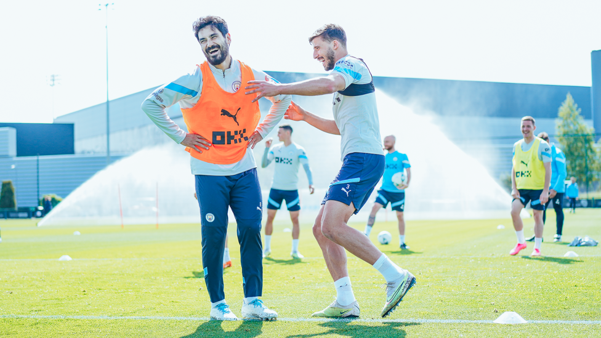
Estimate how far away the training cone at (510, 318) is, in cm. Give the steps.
Opposite edges: (493, 321), (527, 321)
True size ≈ 22.1 cm
Size in the image = 527 - 493 = 34 px
Focal length ≈ 540 px
Distance = focal length · true size / size in the image = 540 · 22.1 / 34 = 351.0 cm
